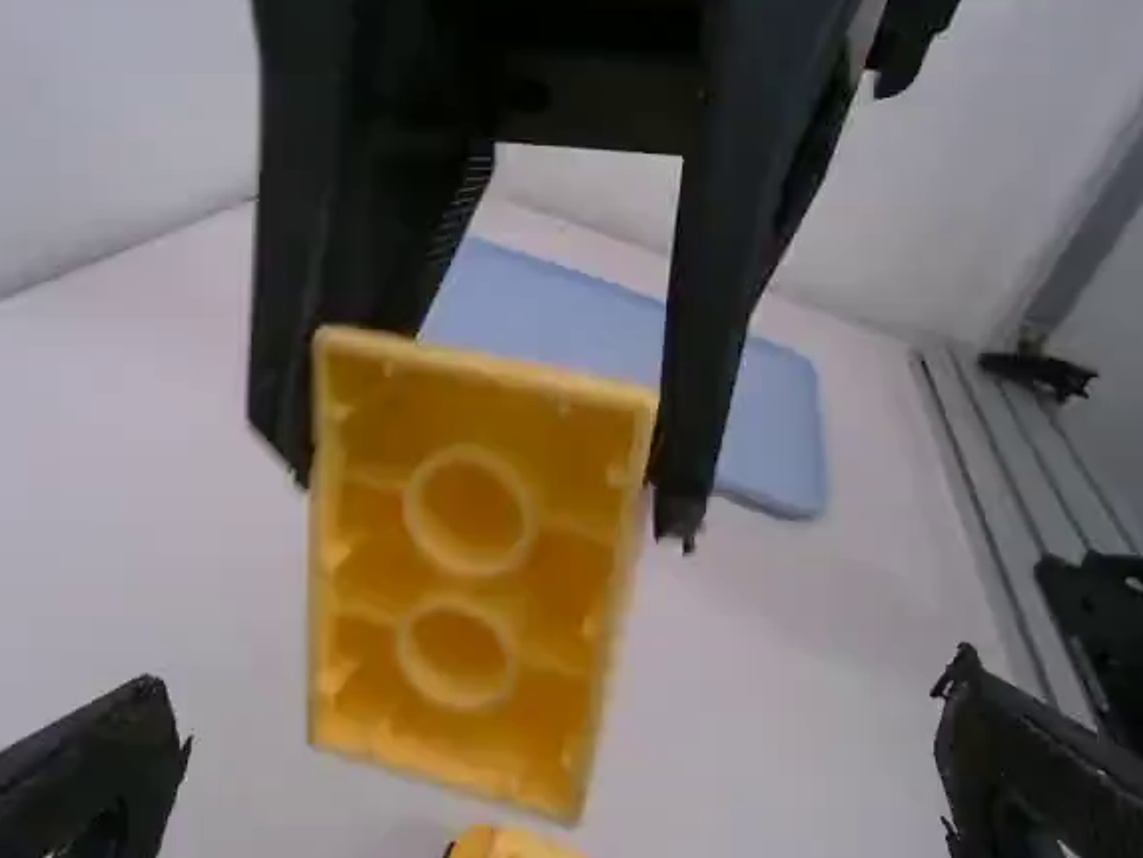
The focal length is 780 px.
So how far away from us is the held block in this picture?
I'd estimate 0.079 metres.
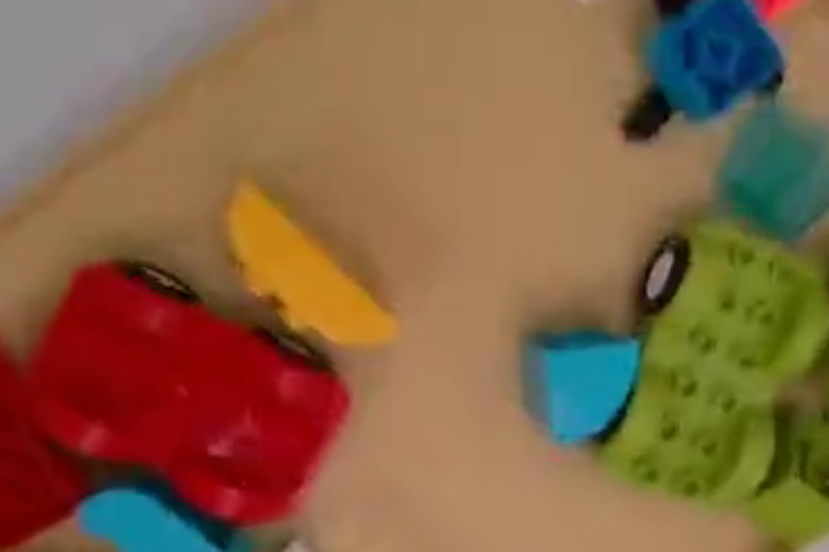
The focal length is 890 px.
So how far away from us is the small curved yellow block in this picture?
I'd estimate 0.270 metres.
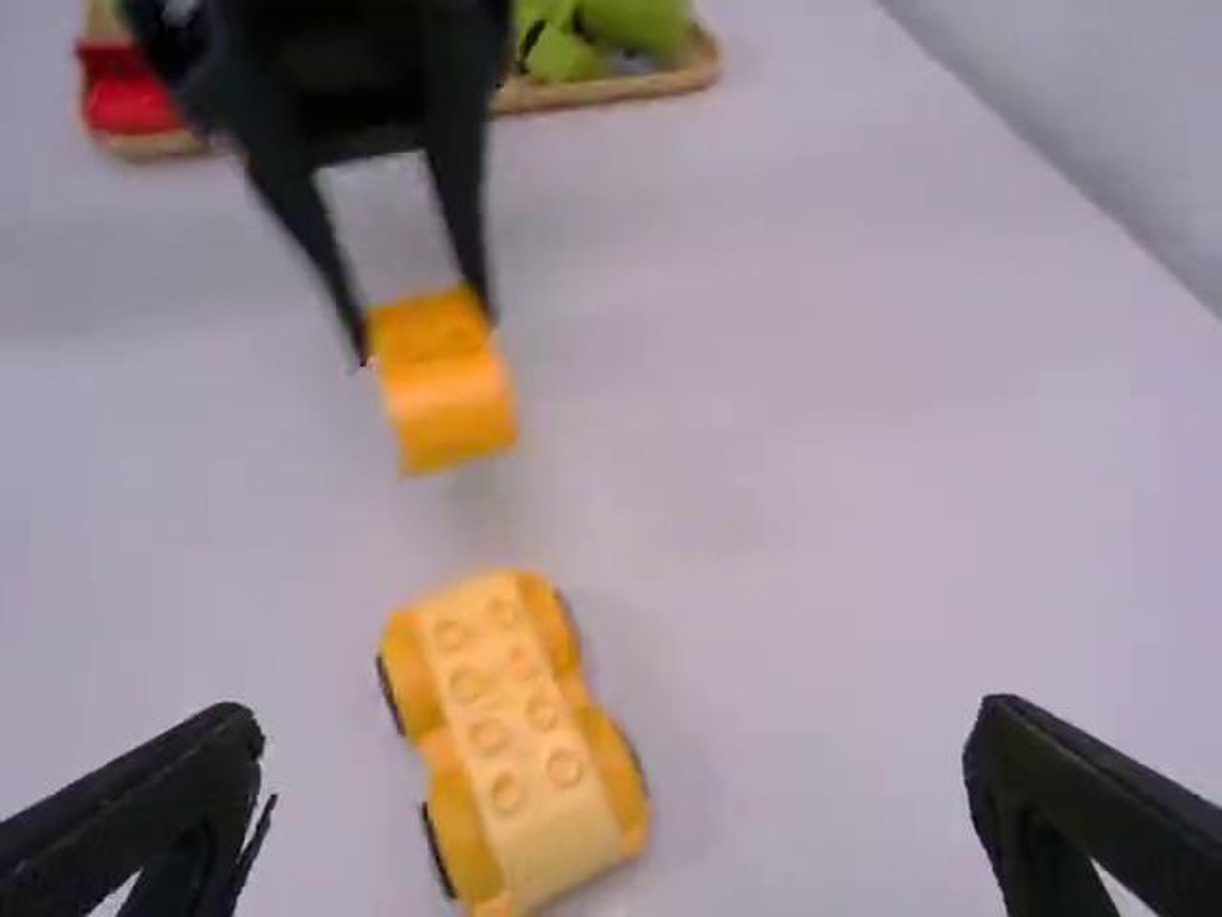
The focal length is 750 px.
So how far away from us is the block in this picture?
I'd estimate 0.194 metres.
